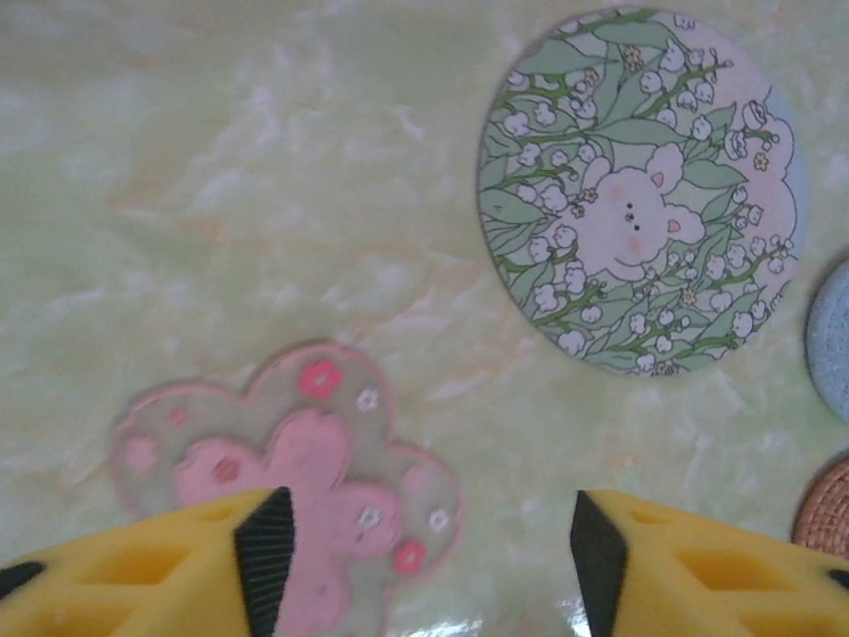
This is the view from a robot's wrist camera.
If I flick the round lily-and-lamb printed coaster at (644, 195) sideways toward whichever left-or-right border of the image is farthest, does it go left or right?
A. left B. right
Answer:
A
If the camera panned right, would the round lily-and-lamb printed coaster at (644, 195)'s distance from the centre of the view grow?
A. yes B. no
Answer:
B
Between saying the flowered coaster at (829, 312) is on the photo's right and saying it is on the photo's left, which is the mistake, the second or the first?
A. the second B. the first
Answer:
A
